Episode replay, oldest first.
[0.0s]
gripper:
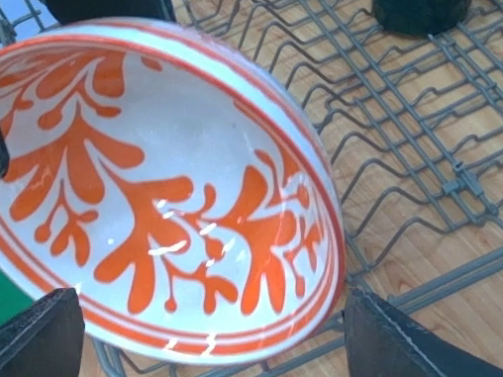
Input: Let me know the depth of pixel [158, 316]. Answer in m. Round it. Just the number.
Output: 0.20
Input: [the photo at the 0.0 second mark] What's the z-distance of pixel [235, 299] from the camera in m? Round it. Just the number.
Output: 0.19
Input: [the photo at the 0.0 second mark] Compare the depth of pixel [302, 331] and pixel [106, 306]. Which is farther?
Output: pixel [106, 306]
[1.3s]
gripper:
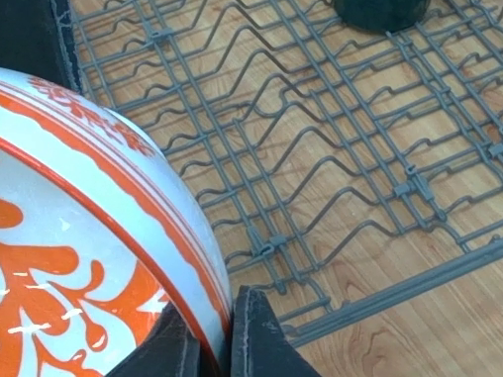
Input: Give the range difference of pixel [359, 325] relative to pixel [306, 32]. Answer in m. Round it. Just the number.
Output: -0.15
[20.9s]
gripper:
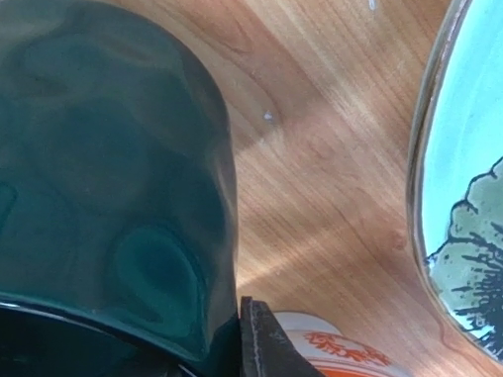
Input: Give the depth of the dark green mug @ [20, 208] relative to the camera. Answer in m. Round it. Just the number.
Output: 0.10
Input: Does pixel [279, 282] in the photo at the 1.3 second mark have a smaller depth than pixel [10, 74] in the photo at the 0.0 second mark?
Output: no
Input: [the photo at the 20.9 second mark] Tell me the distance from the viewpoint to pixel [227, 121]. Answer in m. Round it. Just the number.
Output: 0.15
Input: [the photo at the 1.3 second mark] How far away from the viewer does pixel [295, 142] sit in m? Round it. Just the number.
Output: 0.50
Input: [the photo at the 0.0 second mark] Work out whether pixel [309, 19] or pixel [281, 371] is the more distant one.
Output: pixel [309, 19]
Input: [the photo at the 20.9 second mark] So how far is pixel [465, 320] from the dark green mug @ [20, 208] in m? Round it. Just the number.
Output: 0.12
